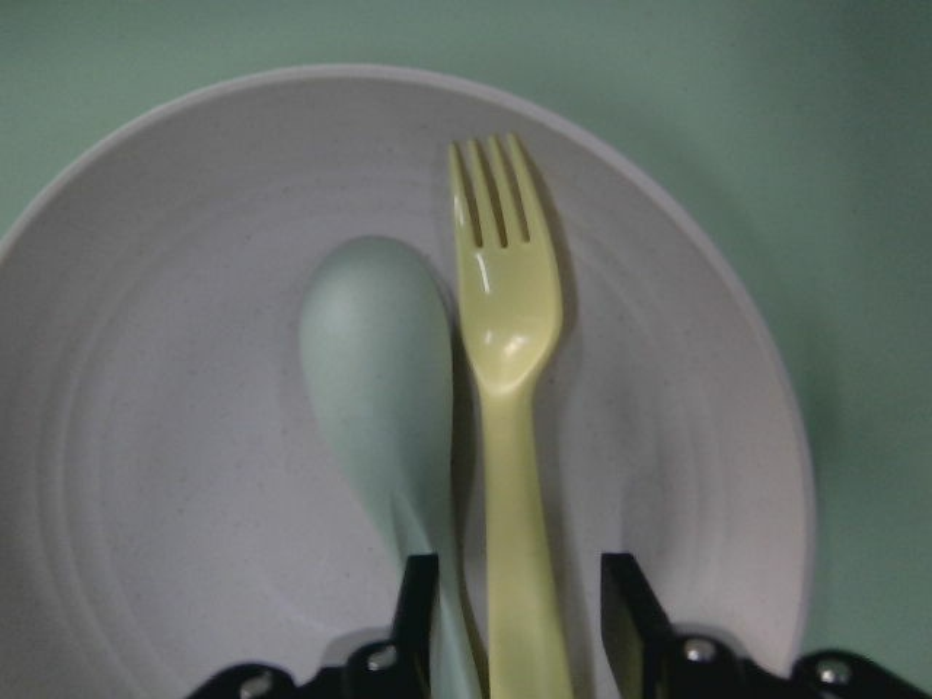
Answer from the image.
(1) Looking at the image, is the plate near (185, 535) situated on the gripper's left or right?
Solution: Left
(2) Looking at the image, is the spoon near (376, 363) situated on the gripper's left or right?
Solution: Left
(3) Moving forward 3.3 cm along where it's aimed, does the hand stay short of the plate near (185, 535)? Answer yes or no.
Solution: No
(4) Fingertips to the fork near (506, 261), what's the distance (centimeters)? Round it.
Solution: 8 cm
